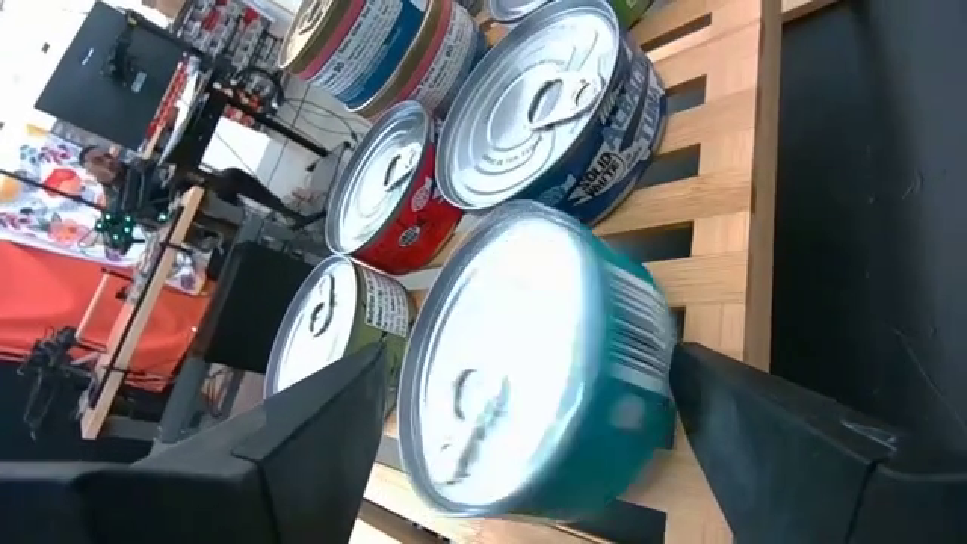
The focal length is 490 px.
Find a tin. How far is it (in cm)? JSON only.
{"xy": [538, 413], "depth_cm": 10.8}
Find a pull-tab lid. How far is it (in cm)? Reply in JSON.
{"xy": [370, 188], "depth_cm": 25.1}
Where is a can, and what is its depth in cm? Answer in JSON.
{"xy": [555, 121], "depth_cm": 15.5}
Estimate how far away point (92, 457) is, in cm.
349.3
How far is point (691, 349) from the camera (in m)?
0.10
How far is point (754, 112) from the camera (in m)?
0.14
